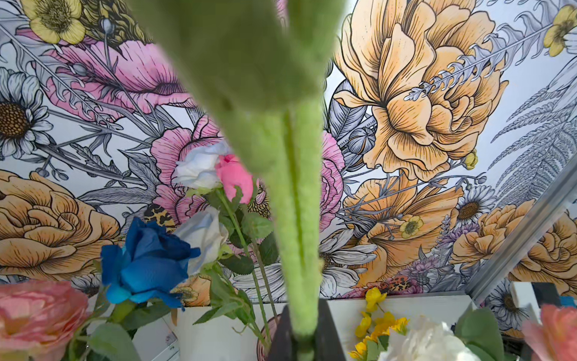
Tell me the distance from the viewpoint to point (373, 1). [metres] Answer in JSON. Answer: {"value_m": 0.326}
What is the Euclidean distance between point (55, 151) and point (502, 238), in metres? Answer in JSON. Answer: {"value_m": 0.979}
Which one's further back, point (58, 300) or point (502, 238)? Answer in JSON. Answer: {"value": "point (502, 238)"}
